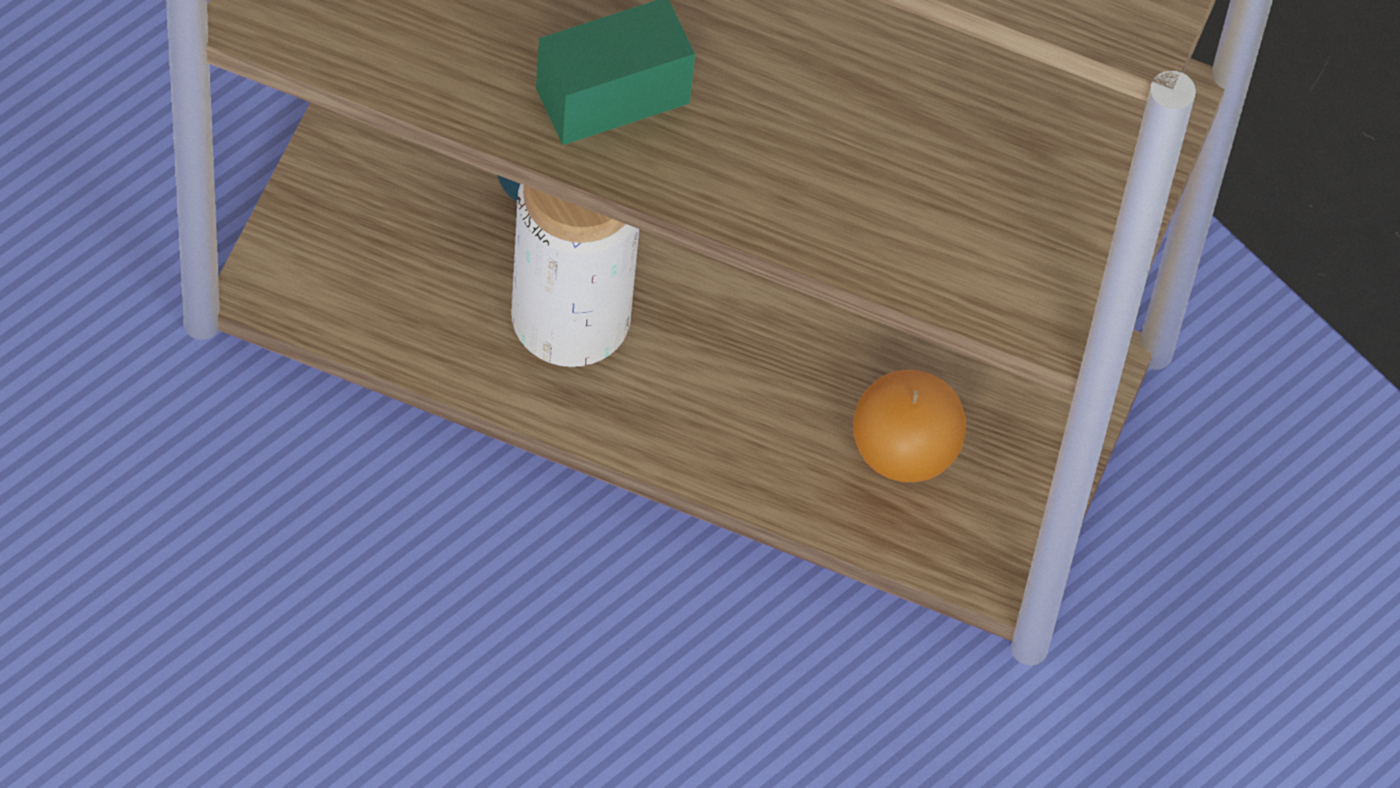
viewer distance to the jar near column 571, row 279 - 286 cm
sensor-to-block near column 614, row 70 distance - 266 cm
the spot at pixel column 762, row 528 camera range - 291 cm
viewer distance to the spot at pixel column 730, row 503 - 292 cm
lens-to-spot at pixel column 583, row 31 distance - 267 cm
estimated 3D distance, the spot at pixel column 210, row 314 to the jar near column 571, row 279 - 22 cm
